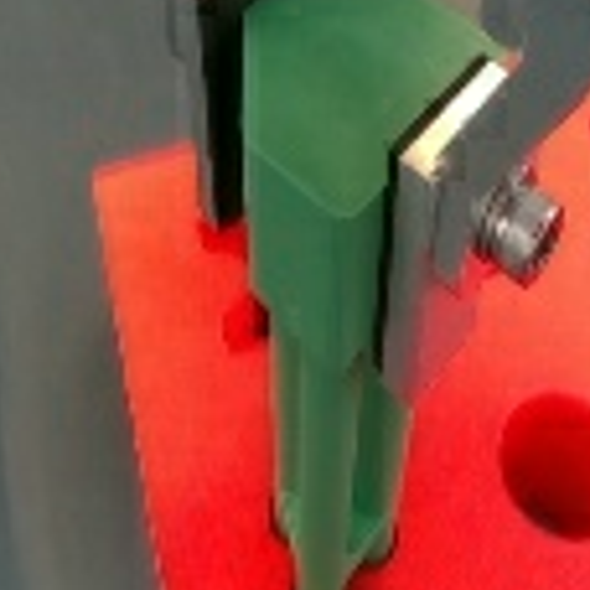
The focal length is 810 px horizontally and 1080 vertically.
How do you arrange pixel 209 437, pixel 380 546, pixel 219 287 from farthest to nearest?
pixel 219 287
pixel 209 437
pixel 380 546

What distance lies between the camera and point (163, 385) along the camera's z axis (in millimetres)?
228

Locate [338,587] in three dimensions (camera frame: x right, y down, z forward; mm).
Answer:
(10, 51, 182)

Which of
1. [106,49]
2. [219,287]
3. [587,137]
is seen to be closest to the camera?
[219,287]

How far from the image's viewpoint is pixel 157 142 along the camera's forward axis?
348 millimetres

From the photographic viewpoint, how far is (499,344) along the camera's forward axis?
23.7cm

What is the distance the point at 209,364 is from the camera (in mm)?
232

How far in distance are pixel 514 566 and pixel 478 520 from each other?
1.3cm

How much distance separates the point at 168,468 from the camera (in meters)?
0.215

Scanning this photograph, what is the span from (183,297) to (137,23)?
17.5 cm

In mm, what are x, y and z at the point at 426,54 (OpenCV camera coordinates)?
(20, -27, 125)

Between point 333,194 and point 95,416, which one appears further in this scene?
point 95,416

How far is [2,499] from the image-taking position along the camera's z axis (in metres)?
0.265

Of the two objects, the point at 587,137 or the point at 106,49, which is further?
the point at 106,49

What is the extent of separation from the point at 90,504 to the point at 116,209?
0.241 feet

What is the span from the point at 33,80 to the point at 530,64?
0.303 m

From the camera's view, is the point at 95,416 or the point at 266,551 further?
the point at 95,416

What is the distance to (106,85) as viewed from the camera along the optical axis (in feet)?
1.198

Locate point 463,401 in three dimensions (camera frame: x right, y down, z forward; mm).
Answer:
(47, 23, 227)

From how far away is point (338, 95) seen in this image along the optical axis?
0.396 ft

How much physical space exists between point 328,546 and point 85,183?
0.203 m

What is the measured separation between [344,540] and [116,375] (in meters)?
0.140

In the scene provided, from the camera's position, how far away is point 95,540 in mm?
258
